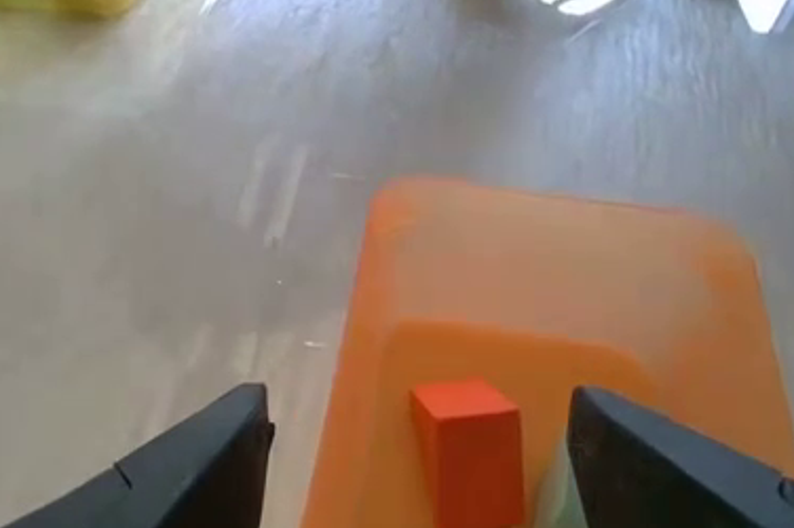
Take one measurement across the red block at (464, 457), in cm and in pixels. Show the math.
Physical span ~ 3.3 cm
Edges: (423, 462), (522, 452)
Span in pixels = sqrt((522 - 423)**2 + (462 - 452)**2) = 100 px
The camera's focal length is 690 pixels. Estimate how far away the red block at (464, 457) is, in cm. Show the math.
Distance from the camera = focal length * physical span / span in pixels = 690 * 3.3 / 100 = 22.8 cm
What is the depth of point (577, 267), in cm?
30.4
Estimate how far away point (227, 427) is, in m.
0.088
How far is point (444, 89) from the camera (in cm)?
38.2
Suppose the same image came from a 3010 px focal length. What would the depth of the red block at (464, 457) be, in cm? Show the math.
Distance from the camera = focal length * physical span / span in pixels = 3010 * 3.3 / 100 = 99.3 cm
